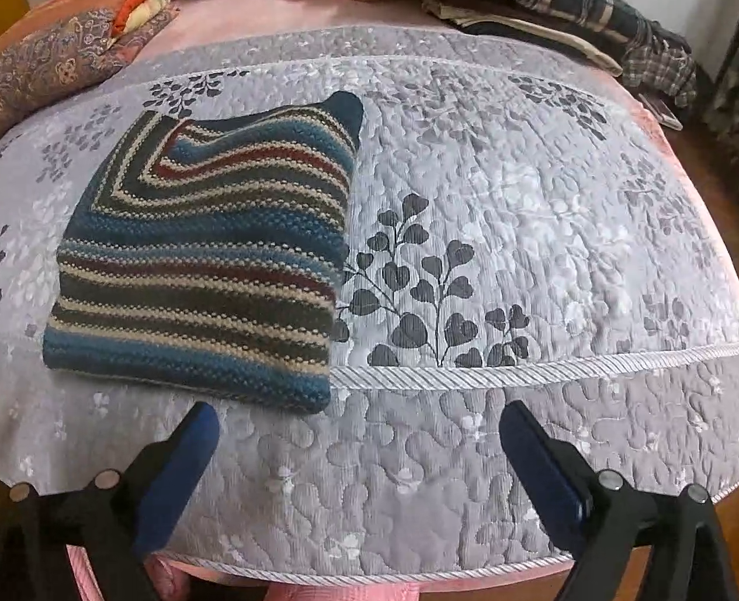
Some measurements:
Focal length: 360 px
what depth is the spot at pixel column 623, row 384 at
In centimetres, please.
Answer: It's about 24.6 cm away.
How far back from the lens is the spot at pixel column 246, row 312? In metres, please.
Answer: 0.214 m.
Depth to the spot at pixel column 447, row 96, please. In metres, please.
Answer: 0.416 m from the camera.
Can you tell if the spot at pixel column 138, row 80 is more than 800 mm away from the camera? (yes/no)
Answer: No
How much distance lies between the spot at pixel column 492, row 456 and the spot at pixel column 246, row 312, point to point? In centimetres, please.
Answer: That's roughly 19.2 cm.
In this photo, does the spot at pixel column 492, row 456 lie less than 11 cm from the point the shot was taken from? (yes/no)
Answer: No
